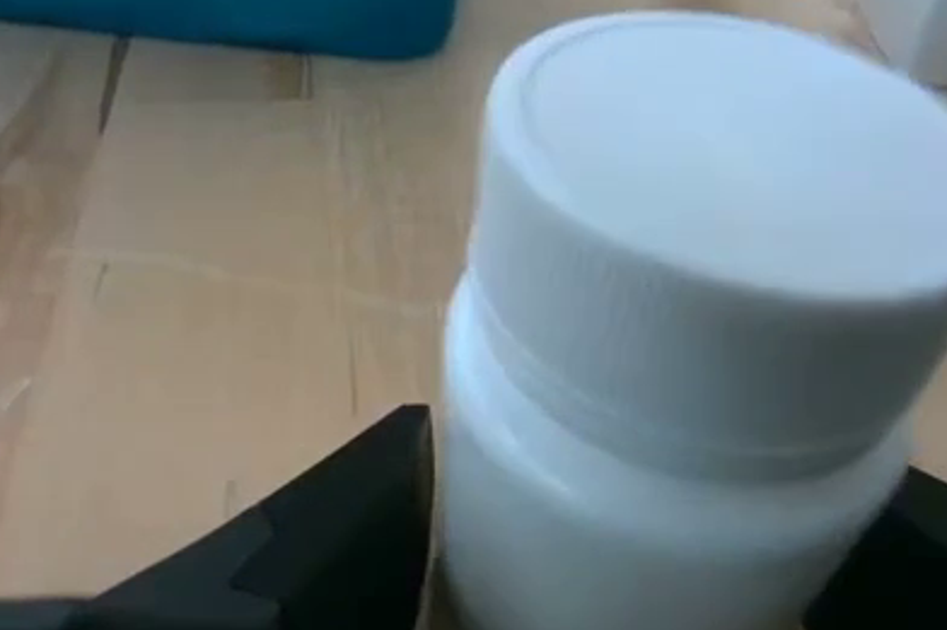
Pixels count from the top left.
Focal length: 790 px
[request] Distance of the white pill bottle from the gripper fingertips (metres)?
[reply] 0.063 meters
